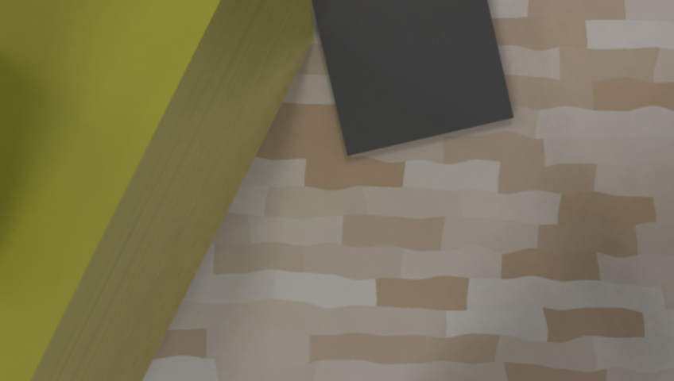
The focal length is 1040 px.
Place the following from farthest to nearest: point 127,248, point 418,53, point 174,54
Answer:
point 418,53 → point 127,248 → point 174,54

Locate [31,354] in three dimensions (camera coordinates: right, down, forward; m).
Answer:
(-0.070, 0.038, 0.239)

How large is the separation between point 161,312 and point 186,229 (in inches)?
3.49

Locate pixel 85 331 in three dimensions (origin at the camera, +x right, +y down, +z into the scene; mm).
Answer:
(-69, 38, 285)

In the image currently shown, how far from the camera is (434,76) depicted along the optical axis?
1.877 feet

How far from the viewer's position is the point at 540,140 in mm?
578

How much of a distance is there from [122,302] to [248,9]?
10.6 centimetres

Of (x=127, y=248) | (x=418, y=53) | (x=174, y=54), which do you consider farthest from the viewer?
(x=418, y=53)

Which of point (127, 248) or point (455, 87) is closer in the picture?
point (127, 248)

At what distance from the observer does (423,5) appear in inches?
22.48

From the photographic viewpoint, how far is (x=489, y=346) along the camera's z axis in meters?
0.581

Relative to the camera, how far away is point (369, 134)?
57.3 centimetres

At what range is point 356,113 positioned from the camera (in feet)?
1.879

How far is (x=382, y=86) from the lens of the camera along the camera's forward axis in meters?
0.572

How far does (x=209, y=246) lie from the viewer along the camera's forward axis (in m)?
0.575

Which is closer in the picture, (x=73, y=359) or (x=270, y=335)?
(x=73, y=359)

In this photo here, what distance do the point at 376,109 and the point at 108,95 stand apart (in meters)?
0.344

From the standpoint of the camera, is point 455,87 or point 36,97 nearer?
point 36,97

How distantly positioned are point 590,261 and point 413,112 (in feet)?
0.423

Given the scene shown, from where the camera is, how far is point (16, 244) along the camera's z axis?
0.238 metres

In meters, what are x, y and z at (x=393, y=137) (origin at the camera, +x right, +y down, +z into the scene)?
(0.031, -0.029, 0.573)

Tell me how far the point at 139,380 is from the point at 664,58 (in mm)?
336

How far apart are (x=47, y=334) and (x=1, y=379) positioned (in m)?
0.015
